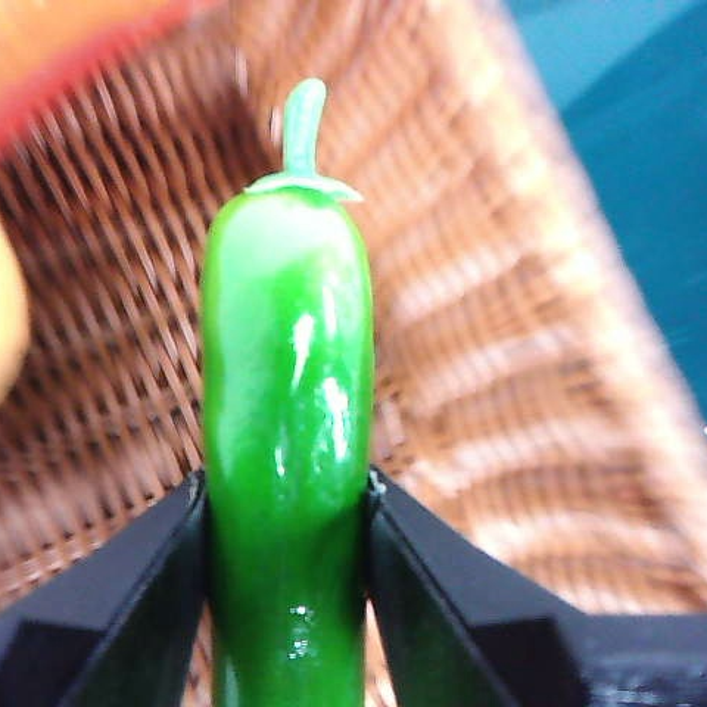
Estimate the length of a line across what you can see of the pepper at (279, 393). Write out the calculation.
Actual span ≈ 2.7 cm
Edge pixels: (204, 395), (371, 392)
Apparent span = sqrt((371 - 204)^2 + (395 - 392)^2) = 167 px
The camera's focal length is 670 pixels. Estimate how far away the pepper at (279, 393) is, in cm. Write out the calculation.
Depth = focal length * actual span / apparent span = 670 * 2.7 / 167 = 10.8 cm
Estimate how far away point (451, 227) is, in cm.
15.2
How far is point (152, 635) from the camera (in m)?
0.09
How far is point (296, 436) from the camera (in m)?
0.10
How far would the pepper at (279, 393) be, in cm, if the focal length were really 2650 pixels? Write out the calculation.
Depth = focal length * actual span / apparent span = 2650 * 2.7 / 167 = 42.8 cm
